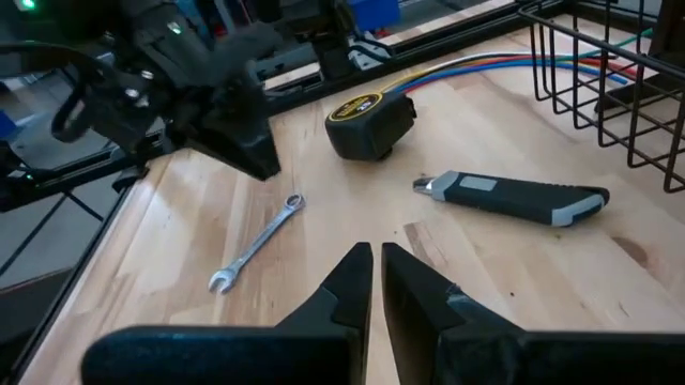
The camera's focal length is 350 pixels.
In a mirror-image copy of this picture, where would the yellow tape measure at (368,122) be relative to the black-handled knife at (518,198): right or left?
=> right
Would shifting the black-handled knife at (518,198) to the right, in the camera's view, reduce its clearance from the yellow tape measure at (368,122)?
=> no
